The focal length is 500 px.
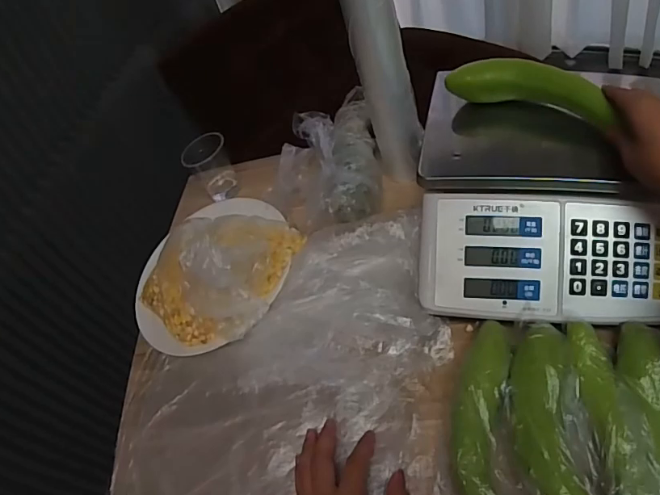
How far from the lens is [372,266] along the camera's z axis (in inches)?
22.82

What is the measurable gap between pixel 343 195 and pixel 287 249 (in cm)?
9.7

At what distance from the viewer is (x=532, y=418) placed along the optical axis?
38.9 cm

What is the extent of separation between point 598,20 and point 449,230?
1.756 meters

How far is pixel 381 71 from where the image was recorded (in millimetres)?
539

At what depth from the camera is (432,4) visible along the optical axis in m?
1.851

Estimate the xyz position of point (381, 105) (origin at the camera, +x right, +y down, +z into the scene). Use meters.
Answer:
(0.053, -0.169, 0.574)

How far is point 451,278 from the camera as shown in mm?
494

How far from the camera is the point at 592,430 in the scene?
1.217 feet

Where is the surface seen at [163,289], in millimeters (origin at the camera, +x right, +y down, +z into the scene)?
(-216, 45, 614)

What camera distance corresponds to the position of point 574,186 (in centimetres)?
46.1

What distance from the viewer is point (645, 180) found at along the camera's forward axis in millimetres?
373

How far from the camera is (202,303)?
54.8cm

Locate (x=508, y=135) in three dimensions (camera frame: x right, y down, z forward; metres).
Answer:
(0.186, -0.127, 0.507)

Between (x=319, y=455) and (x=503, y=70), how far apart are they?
16.97 inches

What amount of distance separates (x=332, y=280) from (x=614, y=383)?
336 millimetres
